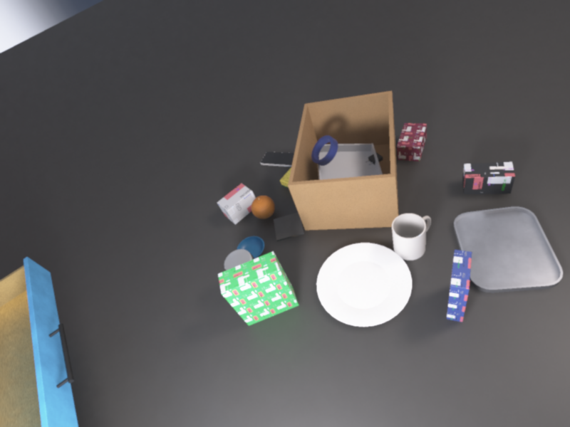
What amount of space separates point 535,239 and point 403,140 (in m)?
0.506

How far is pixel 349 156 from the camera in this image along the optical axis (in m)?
1.282

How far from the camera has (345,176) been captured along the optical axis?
47.18 inches

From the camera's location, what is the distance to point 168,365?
1.043m

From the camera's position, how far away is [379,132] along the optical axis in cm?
133.5

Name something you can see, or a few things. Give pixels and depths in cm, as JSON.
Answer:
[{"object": "tray", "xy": [507, 250], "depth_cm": 97.9}, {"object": "box", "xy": [237, 203], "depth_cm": 128.4}]

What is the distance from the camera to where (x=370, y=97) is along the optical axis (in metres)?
1.230

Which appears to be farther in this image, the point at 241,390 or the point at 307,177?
the point at 307,177

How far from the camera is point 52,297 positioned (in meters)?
1.007

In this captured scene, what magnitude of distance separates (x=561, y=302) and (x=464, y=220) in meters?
0.307

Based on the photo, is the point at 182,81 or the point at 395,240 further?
the point at 182,81

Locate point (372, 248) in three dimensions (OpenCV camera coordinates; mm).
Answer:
(260, 103, 1086)

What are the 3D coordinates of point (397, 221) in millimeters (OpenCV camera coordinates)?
(321, 23, 1034)

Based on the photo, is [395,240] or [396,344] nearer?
[396,344]

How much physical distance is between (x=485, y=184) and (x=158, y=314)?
1086mm

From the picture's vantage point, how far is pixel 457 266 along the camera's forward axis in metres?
0.811

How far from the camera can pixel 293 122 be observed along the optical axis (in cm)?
162.9

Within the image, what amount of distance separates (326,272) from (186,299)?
0.462 metres
